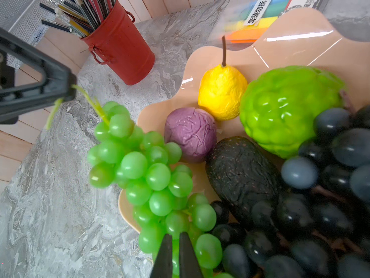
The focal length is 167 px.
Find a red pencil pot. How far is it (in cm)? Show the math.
Pixel: (122, 44)
Edge pixels: (105, 64), (138, 31)
Apparent size = √((138 − 105)² + (64 − 31)²) = 47 px
Real size ≈ 8.8 cm
Depth = focal length × real size / apparent size = 167 × 8.8 / 47 = 31.3 cm
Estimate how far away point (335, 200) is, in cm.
9.1
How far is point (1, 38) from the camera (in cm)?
9.3
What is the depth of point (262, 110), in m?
0.12
